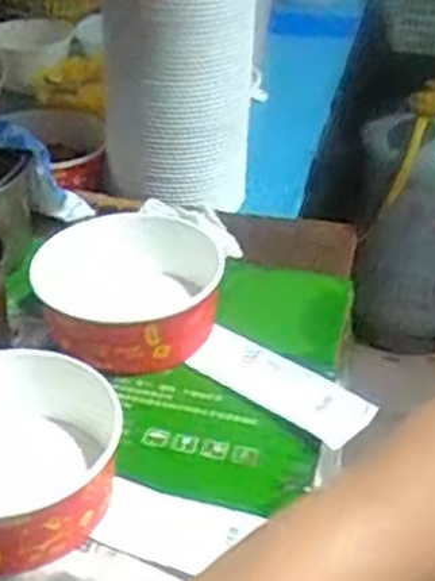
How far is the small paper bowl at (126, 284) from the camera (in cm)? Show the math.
Edge pixels: (28, 274), (224, 273)
Physical size ≈ 16.0 cm
Size in pixels = √((224 - 28)² + (274 - 273)²) = 196 px
Focal length ≈ 900 px
Depth = focal length × physical size / size in pixels = 900 × 16.0 / 196 = 73.5 cm
